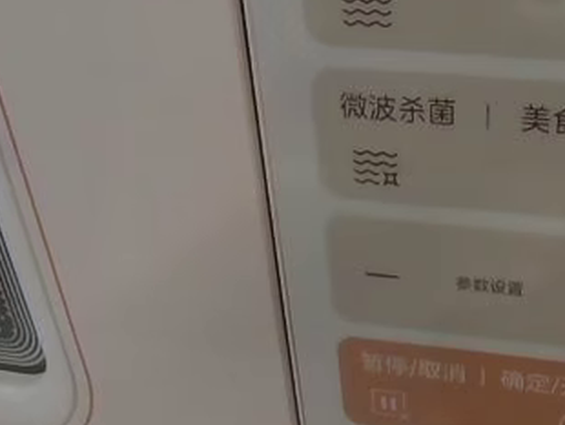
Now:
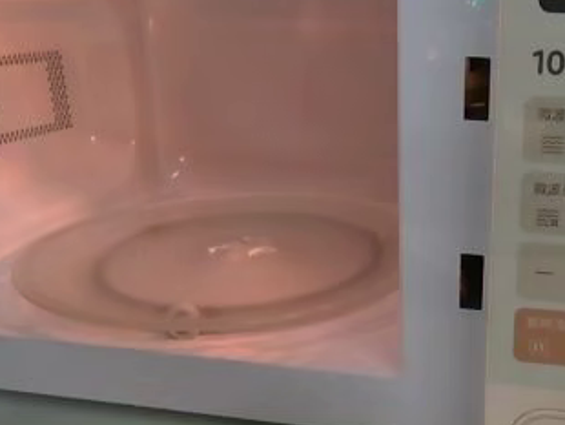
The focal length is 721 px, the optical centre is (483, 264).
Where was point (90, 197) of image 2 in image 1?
out of view
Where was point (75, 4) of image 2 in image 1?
out of view
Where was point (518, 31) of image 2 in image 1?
out of view
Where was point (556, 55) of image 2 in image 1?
out of view
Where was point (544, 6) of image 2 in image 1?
out of view
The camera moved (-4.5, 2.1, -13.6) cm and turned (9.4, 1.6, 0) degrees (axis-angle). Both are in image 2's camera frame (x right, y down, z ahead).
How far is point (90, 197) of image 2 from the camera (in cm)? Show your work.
In image 1: out of view, so can't triangulate
Depth by eye ~ 51.0 cm
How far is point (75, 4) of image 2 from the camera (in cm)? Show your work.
In image 1: out of view, so can't triangulate
Depth by eye ~ 48.6 cm
